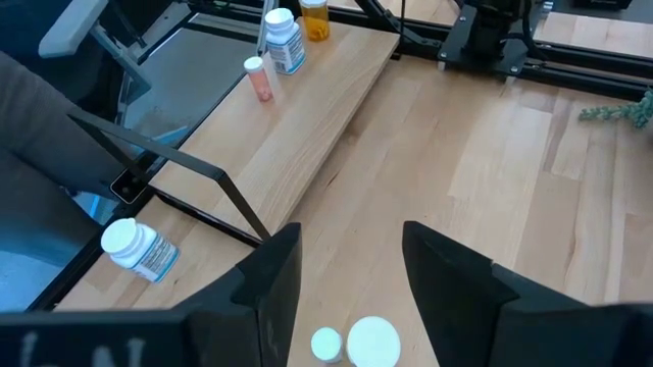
Q: From the camera's view, which side of the wide white cap at (118, 236) should I push, left or right, to slide it away from the white round bottle cap at (372, 339)?
A: right
Q: Setting something down next to the wide white cap at (118, 236) but not between the white round bottle cap at (372, 339) and the wide white cap at (118, 236), which side of the wide white cap at (118, 236) should it go, left or right?
A: left
Q: If you swept your gaze across the photo from one side edge to the other, which edge, right or left, should you start from to reach the small bottle at (141, 251) as early as possible?
A: left
